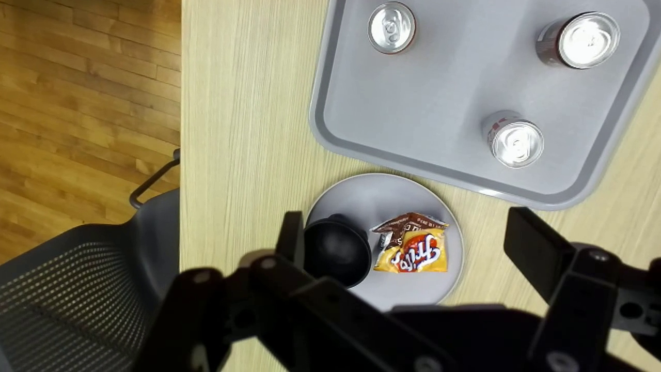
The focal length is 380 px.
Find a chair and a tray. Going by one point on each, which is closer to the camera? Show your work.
Chair: pixel (78, 274), depth ≈ 94.0 cm
Tray: pixel (413, 104), depth ≈ 54.9 cm
Depths: 54.9 < 94.0
Closer: tray
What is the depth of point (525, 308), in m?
0.605
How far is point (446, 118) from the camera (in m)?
0.543
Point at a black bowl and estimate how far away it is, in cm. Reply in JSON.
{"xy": [338, 253], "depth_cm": 64.0}
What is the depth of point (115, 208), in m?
1.697
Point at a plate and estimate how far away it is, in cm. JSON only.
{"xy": [382, 198], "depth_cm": 60.5}
